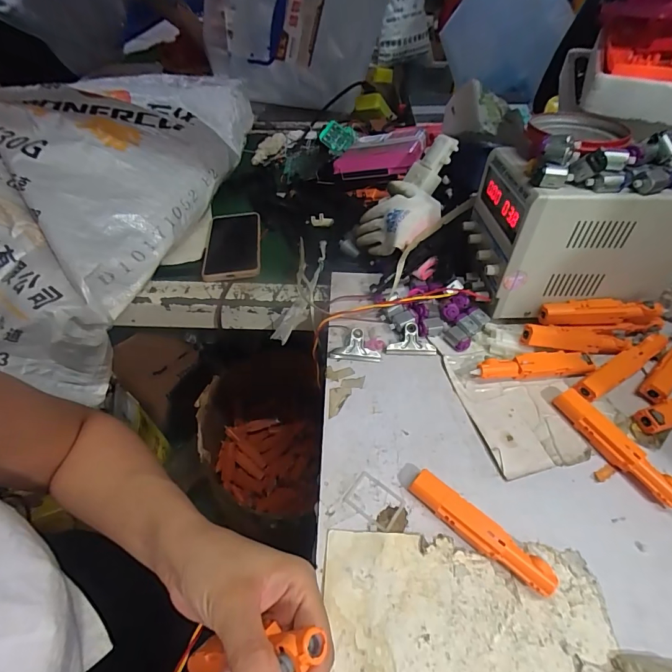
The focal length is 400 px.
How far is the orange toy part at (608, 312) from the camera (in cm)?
43.5
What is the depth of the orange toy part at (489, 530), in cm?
31.9
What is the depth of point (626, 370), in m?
0.41
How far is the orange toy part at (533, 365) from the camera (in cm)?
41.6
